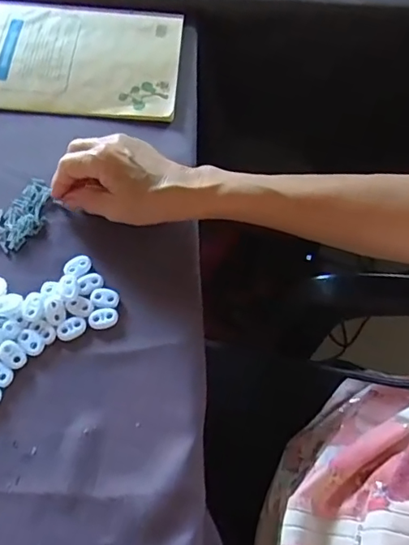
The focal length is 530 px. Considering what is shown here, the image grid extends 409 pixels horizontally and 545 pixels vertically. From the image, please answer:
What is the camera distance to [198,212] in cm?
42.5

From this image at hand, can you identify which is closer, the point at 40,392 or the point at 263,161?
the point at 40,392

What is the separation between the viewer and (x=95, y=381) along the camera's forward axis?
1.339 feet

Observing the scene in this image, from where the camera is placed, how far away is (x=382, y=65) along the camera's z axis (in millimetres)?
702

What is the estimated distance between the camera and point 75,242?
0.453 meters

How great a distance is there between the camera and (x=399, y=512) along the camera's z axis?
12.14 inches

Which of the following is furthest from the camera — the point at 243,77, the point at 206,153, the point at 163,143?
the point at 206,153

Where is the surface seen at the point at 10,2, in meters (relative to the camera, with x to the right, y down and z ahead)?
(-0.214, -0.298, 0.563)

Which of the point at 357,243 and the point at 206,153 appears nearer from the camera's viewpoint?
the point at 357,243

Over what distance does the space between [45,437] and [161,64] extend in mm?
371

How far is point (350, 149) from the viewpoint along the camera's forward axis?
889 millimetres

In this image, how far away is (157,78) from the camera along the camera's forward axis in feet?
1.747

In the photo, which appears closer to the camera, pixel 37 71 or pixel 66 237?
pixel 66 237

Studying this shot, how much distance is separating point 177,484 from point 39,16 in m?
0.482

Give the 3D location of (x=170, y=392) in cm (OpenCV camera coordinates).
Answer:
(-2.5, 8.8, 40.6)

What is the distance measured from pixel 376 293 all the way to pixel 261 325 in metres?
0.515

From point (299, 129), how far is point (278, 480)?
1.907 ft

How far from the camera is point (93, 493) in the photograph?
0.377 metres

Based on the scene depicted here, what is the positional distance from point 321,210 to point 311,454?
0.657ft

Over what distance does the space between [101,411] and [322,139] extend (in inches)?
25.09

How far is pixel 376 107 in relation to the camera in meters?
0.787

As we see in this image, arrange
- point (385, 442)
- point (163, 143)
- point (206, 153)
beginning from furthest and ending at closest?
1. point (206, 153)
2. point (163, 143)
3. point (385, 442)

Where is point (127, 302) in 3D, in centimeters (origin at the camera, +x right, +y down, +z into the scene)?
(-6.2, 2.2, 43.3)
